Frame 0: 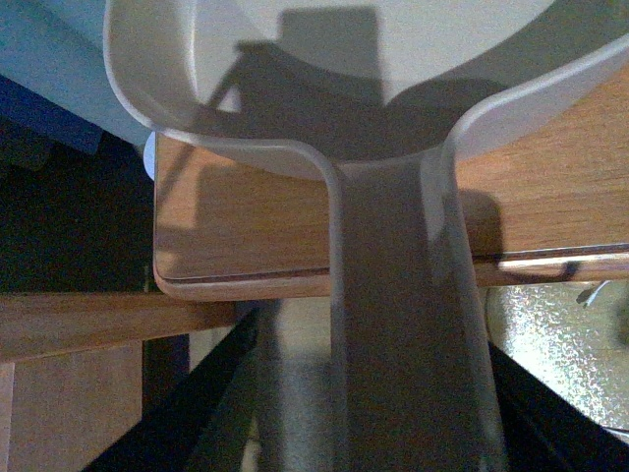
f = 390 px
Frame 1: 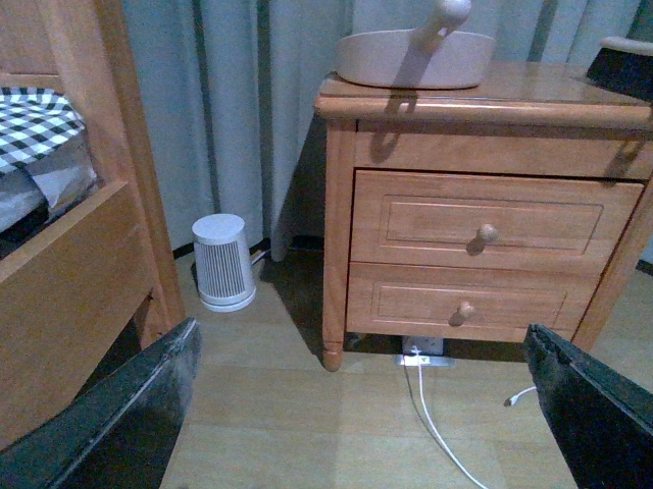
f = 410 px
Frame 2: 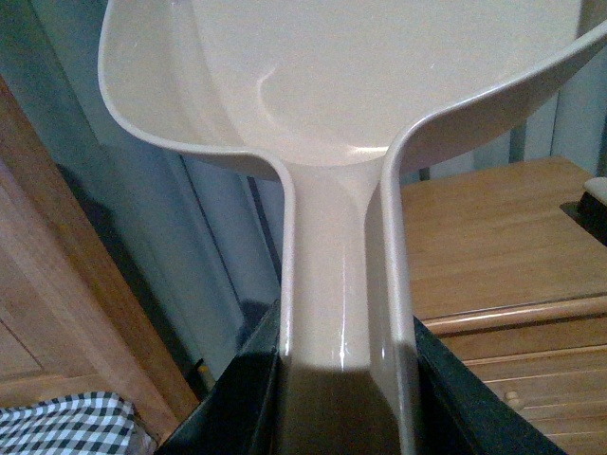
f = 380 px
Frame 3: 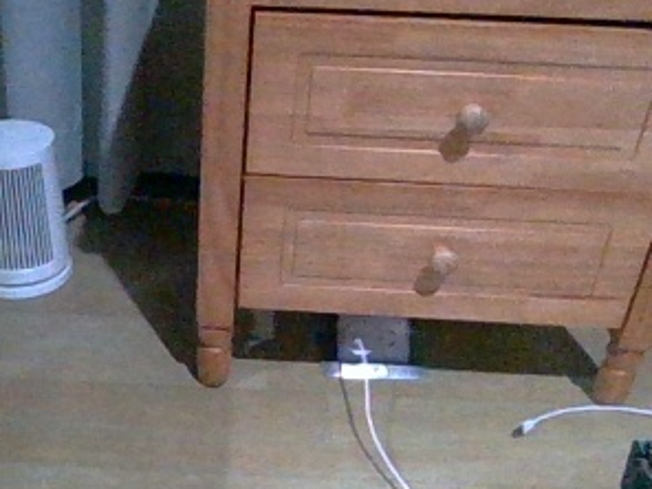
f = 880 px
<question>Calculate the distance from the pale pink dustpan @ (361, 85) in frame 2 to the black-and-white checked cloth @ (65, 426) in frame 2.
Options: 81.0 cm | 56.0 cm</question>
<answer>56.0 cm</answer>
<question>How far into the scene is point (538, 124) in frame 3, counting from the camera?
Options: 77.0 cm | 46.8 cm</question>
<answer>77.0 cm</answer>
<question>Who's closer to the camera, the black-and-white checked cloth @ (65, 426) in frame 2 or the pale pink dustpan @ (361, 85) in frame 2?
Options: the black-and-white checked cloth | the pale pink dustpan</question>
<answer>the pale pink dustpan</answer>
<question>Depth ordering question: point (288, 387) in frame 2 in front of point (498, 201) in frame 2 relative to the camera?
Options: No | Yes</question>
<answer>Yes</answer>
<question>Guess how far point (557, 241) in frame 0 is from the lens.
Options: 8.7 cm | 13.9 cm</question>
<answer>13.9 cm</answer>
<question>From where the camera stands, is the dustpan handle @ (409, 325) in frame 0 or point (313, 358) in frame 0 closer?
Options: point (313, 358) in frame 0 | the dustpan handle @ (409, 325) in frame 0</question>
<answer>the dustpan handle @ (409, 325) in frame 0</answer>
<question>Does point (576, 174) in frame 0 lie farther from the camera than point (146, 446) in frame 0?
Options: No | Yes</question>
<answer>Yes</answer>
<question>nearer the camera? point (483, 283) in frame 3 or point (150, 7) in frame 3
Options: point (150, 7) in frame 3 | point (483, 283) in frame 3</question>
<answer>point (483, 283) in frame 3</answer>
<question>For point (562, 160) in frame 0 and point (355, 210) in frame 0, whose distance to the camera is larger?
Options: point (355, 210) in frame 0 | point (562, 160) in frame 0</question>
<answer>point (562, 160) in frame 0</answer>
